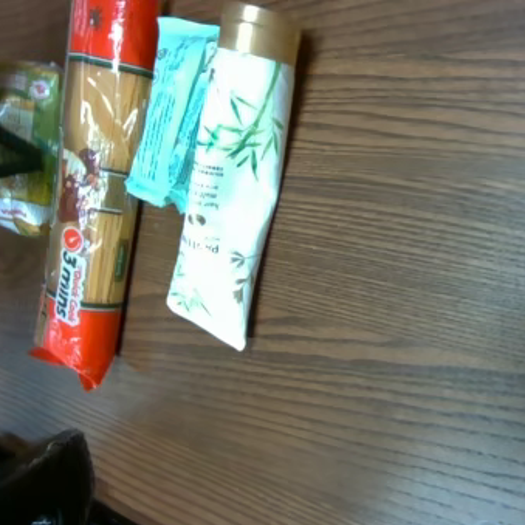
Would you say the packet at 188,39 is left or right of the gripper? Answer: left
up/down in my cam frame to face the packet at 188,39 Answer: up
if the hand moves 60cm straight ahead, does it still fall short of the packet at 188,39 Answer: no
